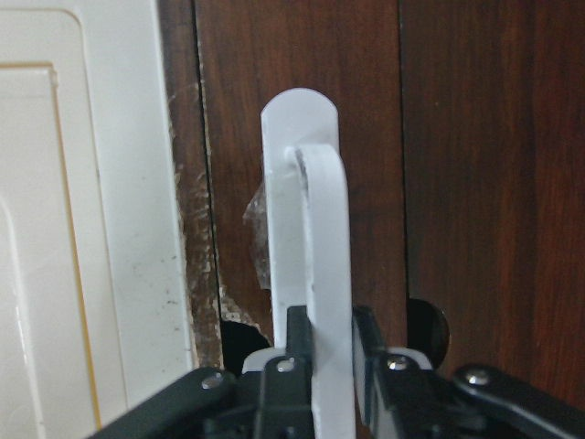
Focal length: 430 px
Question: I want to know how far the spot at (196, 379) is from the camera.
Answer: 0.103 meters

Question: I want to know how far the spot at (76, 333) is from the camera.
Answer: 0.166 meters

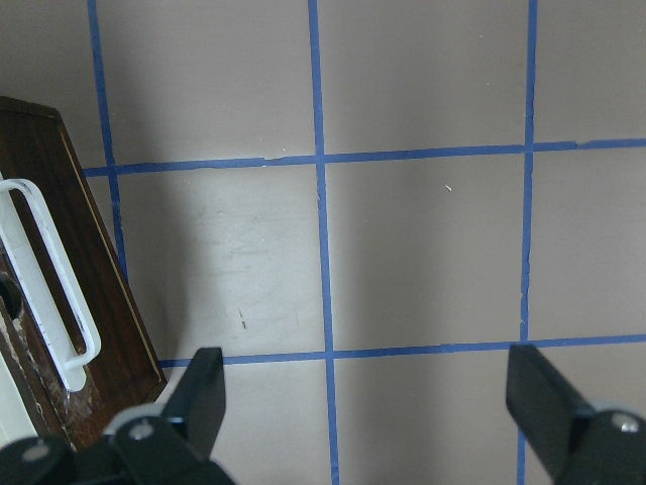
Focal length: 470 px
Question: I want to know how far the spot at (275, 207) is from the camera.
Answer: 0.543 meters

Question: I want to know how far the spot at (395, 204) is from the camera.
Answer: 0.545 meters

